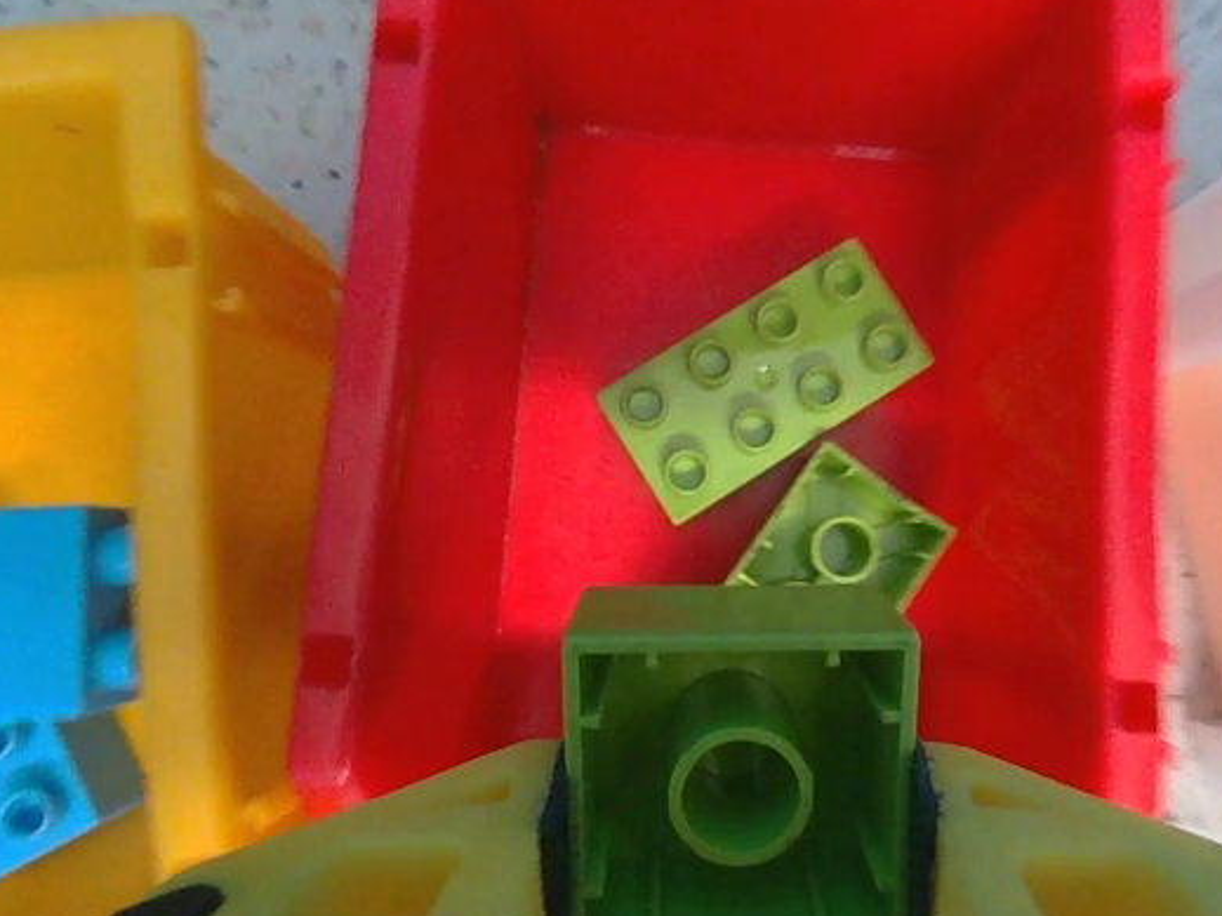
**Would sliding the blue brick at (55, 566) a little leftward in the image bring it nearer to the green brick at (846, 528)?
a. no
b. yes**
a

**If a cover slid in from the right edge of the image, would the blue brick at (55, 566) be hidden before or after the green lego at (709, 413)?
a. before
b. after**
b

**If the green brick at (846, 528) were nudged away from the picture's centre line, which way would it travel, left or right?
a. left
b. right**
b

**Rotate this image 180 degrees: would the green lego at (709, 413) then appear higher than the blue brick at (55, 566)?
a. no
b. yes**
a

